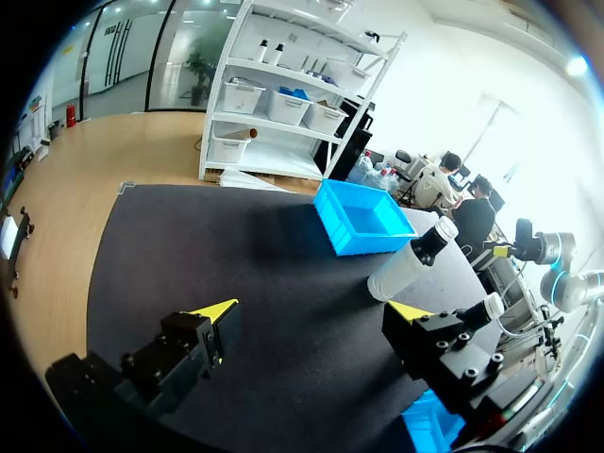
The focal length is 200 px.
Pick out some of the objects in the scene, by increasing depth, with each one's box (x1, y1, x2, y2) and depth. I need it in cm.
white bottle: [367, 217, 459, 301], 28.8 cm
blue plastic bin: [313, 179, 417, 256], 51.2 cm
white metal shelf: [227, 58, 363, 104], 104.8 cm
white storage bin: [224, 81, 266, 114], 105.9 cm
white storage bin: [324, 59, 371, 94], 112.8 cm
white metal shelf: [212, 103, 342, 144], 119.6 cm
white storage bin: [268, 89, 312, 126], 120.1 cm
cardboard tube: [221, 128, 258, 140], 130.3 cm
white storage bin: [208, 133, 251, 163], 131.1 cm
white storage bin: [304, 102, 348, 135], 133.5 cm
white metal shelf: [206, 141, 323, 180], 163.3 cm
white bottle: [345, 151, 373, 184], 195.9 cm
black office chair: [395, 150, 412, 183], 211.4 cm

